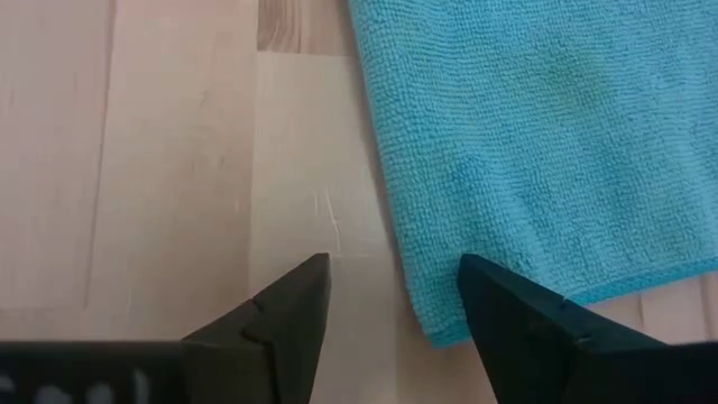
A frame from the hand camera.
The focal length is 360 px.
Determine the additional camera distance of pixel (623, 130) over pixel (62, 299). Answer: 2.5 centimeters
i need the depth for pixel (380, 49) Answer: 11.4 centimeters
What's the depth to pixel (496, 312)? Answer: 8.2 centimeters
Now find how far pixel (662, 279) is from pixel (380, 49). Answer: 12.0 centimeters
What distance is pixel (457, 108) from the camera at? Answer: 11.7 centimeters
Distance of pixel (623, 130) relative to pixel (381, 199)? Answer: 8.7 centimeters
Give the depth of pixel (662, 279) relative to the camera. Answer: 12.0 centimeters
